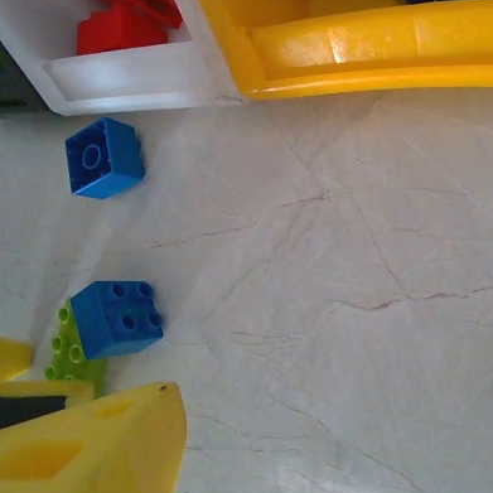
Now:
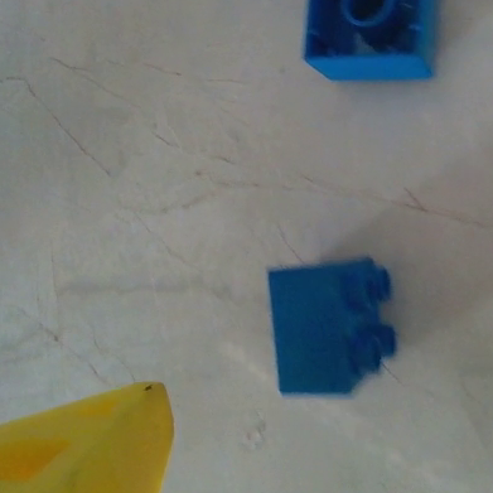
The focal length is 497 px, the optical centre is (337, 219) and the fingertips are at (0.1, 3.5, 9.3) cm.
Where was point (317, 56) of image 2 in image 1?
[77, 190]
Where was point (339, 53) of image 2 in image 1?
[84, 184]
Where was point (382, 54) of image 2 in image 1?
[100, 177]
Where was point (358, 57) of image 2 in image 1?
[91, 183]
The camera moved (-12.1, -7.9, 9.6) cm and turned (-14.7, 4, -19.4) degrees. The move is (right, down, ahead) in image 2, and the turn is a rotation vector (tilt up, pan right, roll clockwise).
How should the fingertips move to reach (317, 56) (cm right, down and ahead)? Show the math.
Match in image 1: (77, 190)
Lens distortion: small
With the camera's turn undone = (77, 190) rotated by (14.7, -4, 19.4) degrees = (60, -48)
Shift in x = 60 - 317 = -257 px
Pixels from centre = 60 - 337 = -277 px
Depth = (focal length · move right - pixels from centre · move ahead) / shift = (497 · (-12.1) - (-277) · 9.6) / (-257) = (-6013.7 - (-2659.2)) / (-257) = -3354.5 / (-257) = 13.1 cm
Right of the camera = (x - centre x) · depth / focal length = (317 - 337) · 13.1 / 497 = -0.5 cm
Down from the camera = (y - centre y) · depth / focal length = (56 - 219) · 13.1 / 497 = -4.3 cm
From the fingertips = (right, down, depth) - fingertips = (-0.5, -4.3, 13.1) - (0.1, 3.5, 9.3) = (-0.6, -7.8, 3.8) cm
Would closing now pinch that exact spot? no
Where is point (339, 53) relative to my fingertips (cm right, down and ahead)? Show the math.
Match in image 1: (84, 184)
Lens distortion: small
With the camera's turn undone = (84, 184) rotated by (14.7, -4, 19.4) degrees = (69, -52)
Shift in x = 69 - 339 = -270 px
Pixels from centre = 69 - 337 = -268 px
Depth = (focal length · move right - pixels from centre · move ahead) / shift = (497 · (-12.1) - (-268) · 9.6) / (-270) = (-6013.7 - (-2572.8)) / (-270) = -3440.9 / (-270) = 12.7 cm
Right of the camera = (x - centre x) · depth / focal length = (339 - 337) · 12.7 / 497 = 0.1 cm
Down from the camera = (y - centre y) · depth / focal length = (53 - 219) · 12.7 / 497 = -4.2 cm
From the fingertips = (right, down, depth) - fingertips = (0.1, -4.2, 12.7) - (0.1, 3.5, 9.3) = (0.0, -7.7, 3.4) cm
Would closing now pinch that exact spot? no
